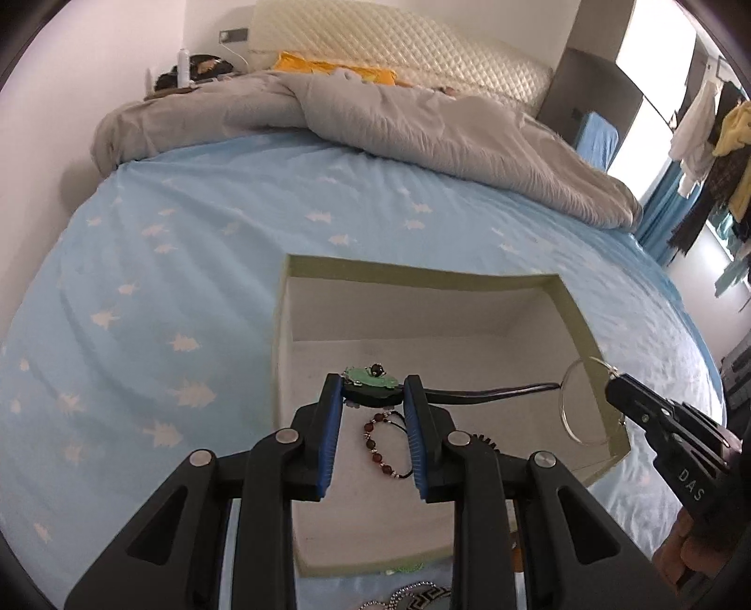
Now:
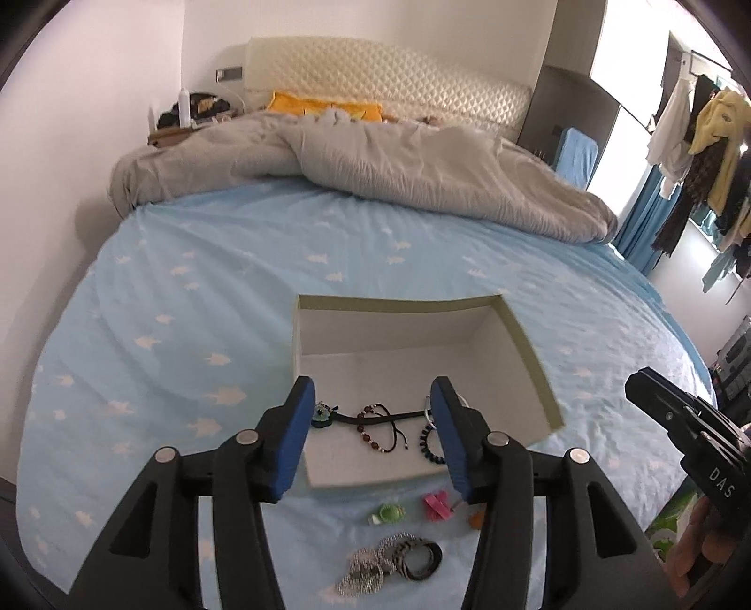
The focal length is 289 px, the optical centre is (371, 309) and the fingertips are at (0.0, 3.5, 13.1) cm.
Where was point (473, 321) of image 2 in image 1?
[516, 307]
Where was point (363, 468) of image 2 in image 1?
[372, 500]
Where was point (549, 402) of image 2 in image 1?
[613, 418]
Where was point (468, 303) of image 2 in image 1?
[519, 280]
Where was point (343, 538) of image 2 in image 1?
[345, 587]
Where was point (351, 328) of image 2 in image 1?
[363, 305]
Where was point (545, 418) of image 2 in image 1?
[605, 439]
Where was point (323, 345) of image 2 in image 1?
[323, 327]
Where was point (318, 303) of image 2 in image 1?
[317, 268]
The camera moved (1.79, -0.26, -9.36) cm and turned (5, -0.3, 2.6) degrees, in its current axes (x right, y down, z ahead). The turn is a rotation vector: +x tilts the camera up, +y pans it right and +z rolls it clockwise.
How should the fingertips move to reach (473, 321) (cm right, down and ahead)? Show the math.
Match in image 1: (516, 307)
Lens distortion: too large to triangulate
Estimated depth ≈ 35.2 cm
Right of the camera ≈ 13.0 cm
Down from the camera ≈ 1.6 cm
From the fingertips = (right, down, depth) − fingertips = (13.0, 1.6, 35.2) − (0.0, 3.5, 13.1) = (13.0, -1.9, 22.1) cm
Between the fingers? no
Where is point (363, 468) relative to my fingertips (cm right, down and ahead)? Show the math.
Match in image 1: (372, 500)
Lens distortion: too large to triangulate
Estimated depth ≈ 27.1 cm
Right of the camera ≈ -0.8 cm
Down from the camera ≈ 16.7 cm
From the fingertips = (right, down, depth) − fingertips = (-0.8, 16.7, 27.1) − (0.0, 3.5, 13.1) = (-0.8, 13.2, 14.0) cm
Between the fingers? no
